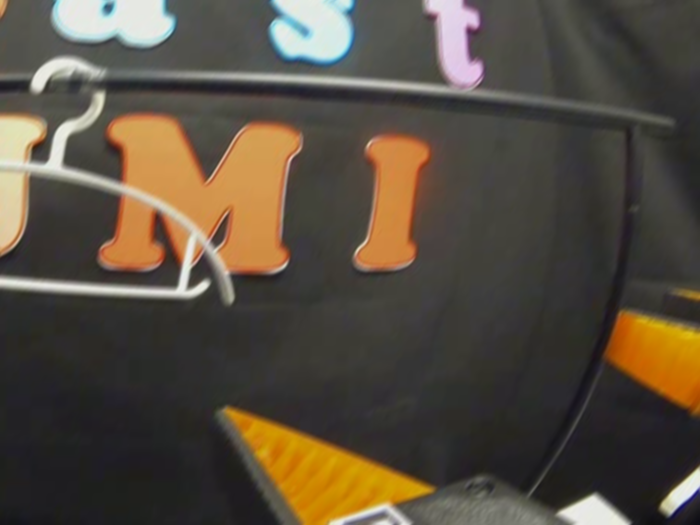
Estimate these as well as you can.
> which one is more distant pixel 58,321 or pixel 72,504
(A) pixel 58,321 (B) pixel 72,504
B
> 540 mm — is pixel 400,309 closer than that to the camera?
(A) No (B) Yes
A
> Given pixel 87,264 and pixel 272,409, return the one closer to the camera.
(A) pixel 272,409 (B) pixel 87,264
B
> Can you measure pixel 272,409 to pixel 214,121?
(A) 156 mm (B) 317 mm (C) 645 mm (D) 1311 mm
C
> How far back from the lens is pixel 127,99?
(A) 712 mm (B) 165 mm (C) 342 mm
A
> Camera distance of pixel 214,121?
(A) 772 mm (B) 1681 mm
A
